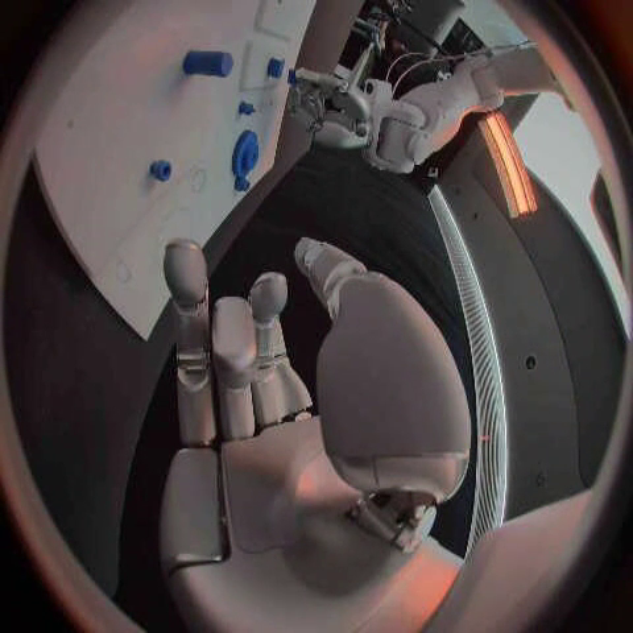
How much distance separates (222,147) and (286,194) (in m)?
1.075

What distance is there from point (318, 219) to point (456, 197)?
1.935 metres

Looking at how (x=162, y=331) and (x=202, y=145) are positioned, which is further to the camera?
(x=162, y=331)

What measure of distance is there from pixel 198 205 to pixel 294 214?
0.974 meters

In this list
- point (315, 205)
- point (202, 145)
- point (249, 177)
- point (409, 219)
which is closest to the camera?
point (202, 145)

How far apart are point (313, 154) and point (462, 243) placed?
1.715m

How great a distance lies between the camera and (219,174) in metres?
0.198

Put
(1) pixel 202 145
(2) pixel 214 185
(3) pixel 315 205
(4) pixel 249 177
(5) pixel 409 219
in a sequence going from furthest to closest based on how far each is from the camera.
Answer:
(5) pixel 409 219, (3) pixel 315 205, (4) pixel 249 177, (2) pixel 214 185, (1) pixel 202 145

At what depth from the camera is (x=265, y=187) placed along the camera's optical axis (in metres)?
0.419

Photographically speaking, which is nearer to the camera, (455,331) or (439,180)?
(455,331)

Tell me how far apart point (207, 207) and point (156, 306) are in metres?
0.127

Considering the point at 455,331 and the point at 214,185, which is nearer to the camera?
the point at 214,185

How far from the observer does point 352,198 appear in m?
1.339

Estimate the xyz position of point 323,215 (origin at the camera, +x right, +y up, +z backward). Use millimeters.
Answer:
(86, 561, -1155)

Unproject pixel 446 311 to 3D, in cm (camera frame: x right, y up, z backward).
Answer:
(112.3, 3.3, -123.2)

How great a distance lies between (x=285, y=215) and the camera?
1032mm

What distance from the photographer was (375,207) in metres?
1.398

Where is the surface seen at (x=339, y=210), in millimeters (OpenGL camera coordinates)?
(210, 635, -1226)

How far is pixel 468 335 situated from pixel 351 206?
4.434 ft

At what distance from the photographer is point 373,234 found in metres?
1.247

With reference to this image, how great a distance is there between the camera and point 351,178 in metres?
1.469

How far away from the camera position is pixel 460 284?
4.532 feet

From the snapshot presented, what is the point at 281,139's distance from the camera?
1.168ft
